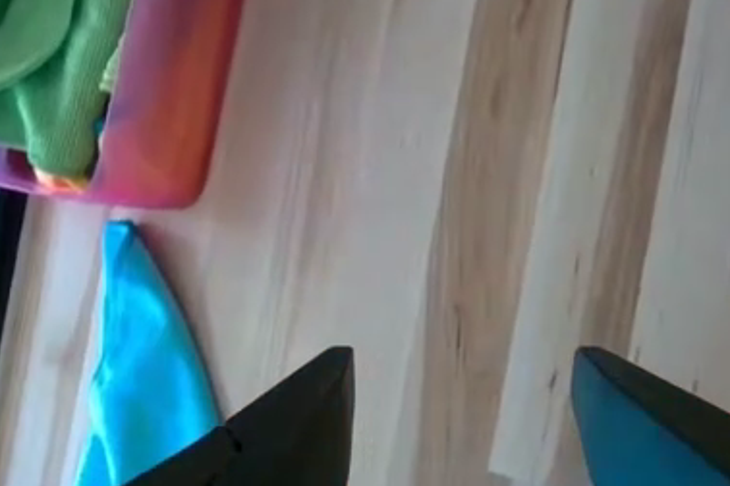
**Question:** Needed: the hand-frame displacement taking the fingertips to the green towel at pixel column 6, row 26. Use inches. Use a full sentence.
**Answer:** The gripper-frame move from the fingertips to the green towel at pixel column 6, row 26 is 8.5 inches to the left, 2.5 inches up and 9.2 inches forward.

